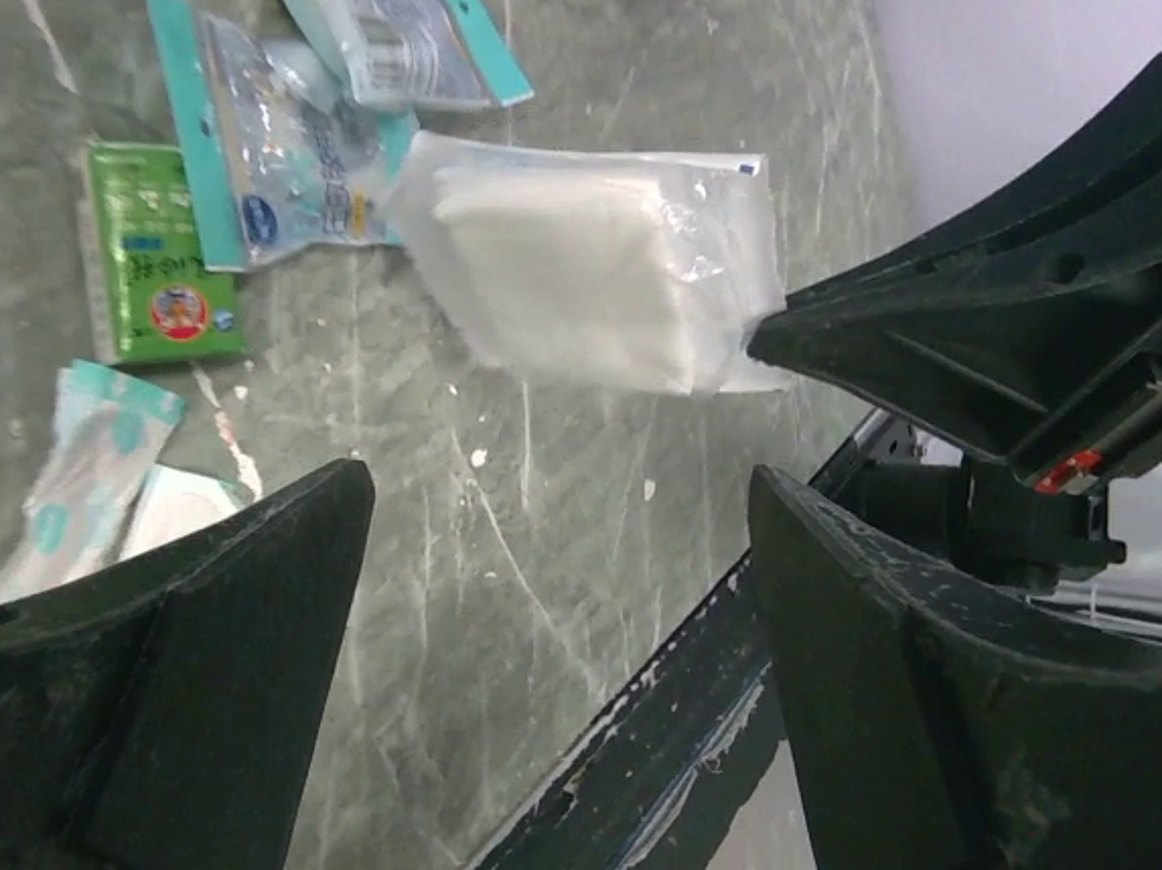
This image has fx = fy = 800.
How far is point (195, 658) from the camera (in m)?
0.09
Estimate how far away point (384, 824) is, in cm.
27.3
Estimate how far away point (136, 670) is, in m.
0.07
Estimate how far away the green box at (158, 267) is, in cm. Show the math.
Real span ≈ 5.7 cm
Opposite edges: (142, 144), (171, 359)
Span in pixels = √((171 − 142)² + (359 − 144)²) = 217 px
Depth = focal length × real span / span in pixels = 800 × 5.7 / 217 = 21.0 cm
